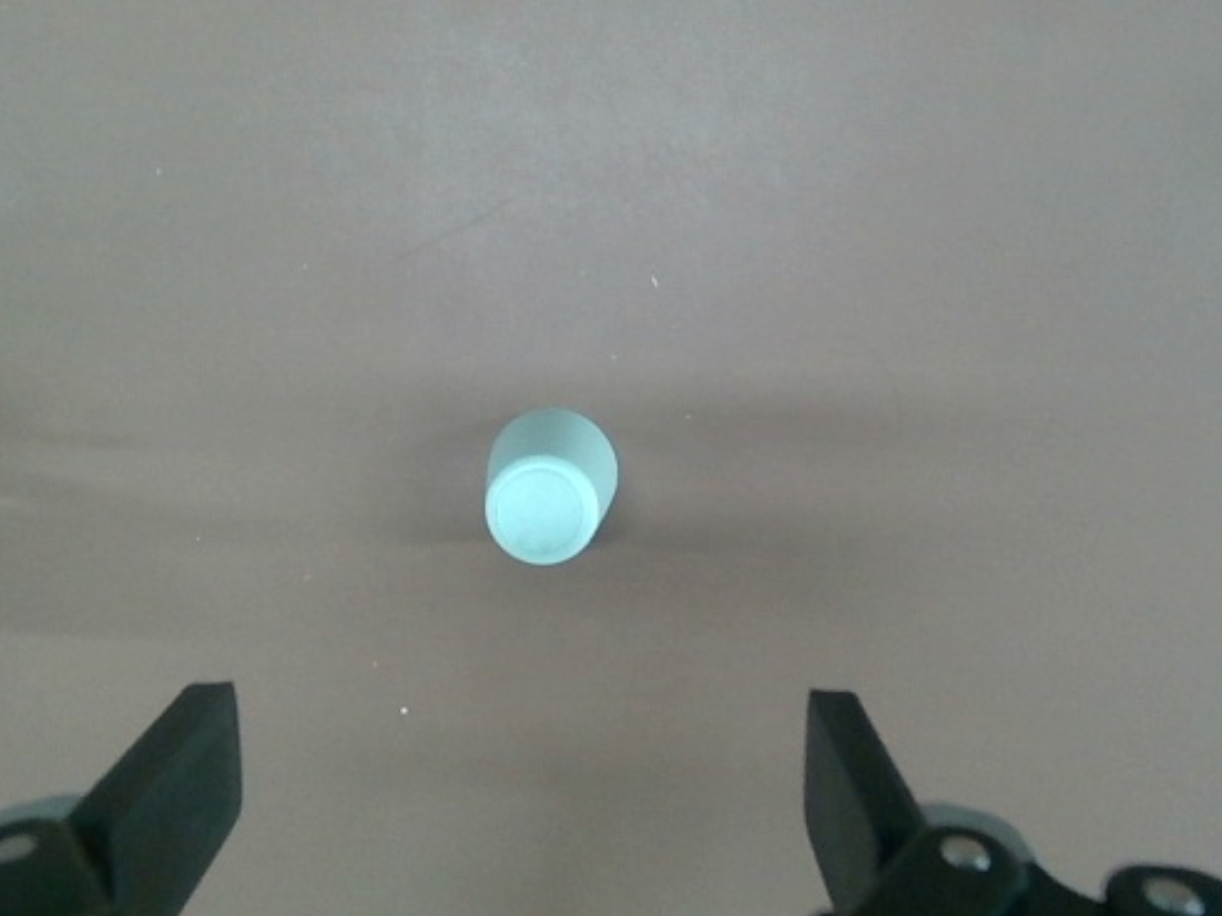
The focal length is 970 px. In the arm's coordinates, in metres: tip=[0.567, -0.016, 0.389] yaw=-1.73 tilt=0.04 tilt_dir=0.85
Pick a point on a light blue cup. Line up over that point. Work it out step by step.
Light blue cup: pixel (553, 464)
Going straight down, the gripper lands at: (592, 400)
Offset right in the image ≈ -0.017 m
Offset up in the image ≈ -0.020 m
Image right, in the arm's axes = (cos(yaw), sin(yaw)) = (cos(-1.73), sin(-1.73)) = (-0.159, -0.987)
Image up, in the arm's axes = (-sin(yaw), cos(yaw)) = (0.987, -0.159)
Move = offset right · image right + offset up · image up = -0.017 · (-0.159, -0.987) + (-0.020) · (0.987, -0.159) = (-0.017, 0.020) m
New position = tip + move = (0.567, -0.016) + (-0.017, 0.020) = (0.550, 0.004) m
Length of the move = √((-0.017)² + 0.020²) = 0.026 m
Lined up already (within 0.02 m)? 0.026 ≥ 0.02, so no
